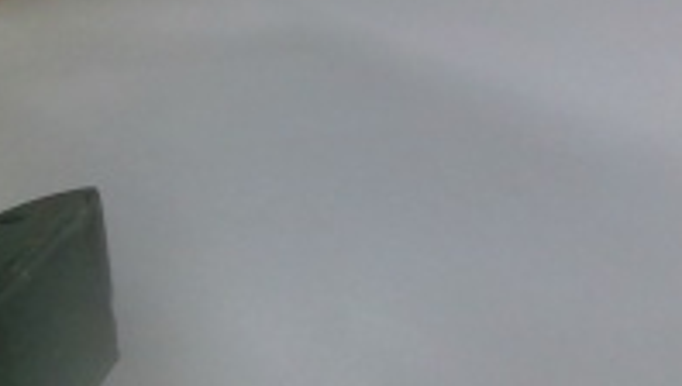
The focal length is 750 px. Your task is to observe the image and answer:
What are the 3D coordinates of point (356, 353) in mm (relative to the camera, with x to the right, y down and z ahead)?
(5, 46, 217)

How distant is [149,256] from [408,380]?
9.9 centimetres

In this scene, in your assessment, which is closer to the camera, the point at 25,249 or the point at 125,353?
the point at 25,249

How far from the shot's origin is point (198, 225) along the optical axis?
0.874 feet

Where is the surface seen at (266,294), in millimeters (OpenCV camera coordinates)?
(-22, 31, 238)

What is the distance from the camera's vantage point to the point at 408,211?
0.264 metres

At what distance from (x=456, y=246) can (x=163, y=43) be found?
0.670 ft

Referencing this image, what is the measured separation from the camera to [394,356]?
0.705 ft

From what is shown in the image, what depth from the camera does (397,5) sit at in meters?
0.401

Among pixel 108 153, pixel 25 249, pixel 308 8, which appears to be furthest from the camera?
pixel 308 8

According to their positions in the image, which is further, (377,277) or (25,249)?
(377,277)

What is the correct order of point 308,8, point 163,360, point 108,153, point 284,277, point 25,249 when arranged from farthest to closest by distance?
point 308,8 > point 108,153 > point 284,277 > point 163,360 > point 25,249

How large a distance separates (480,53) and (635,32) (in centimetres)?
8.3

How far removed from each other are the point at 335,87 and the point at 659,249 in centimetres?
15.8

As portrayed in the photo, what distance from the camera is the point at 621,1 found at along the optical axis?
1.289 feet

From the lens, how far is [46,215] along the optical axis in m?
0.085

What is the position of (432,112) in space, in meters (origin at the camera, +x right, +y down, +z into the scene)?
(0.039, -0.034, 0.315)

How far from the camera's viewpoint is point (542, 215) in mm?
258

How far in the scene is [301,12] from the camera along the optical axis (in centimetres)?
40.1

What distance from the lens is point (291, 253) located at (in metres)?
0.252

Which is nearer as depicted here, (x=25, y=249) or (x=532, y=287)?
(x=25, y=249)

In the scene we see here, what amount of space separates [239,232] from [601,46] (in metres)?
0.203

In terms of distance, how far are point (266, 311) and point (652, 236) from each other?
130 millimetres
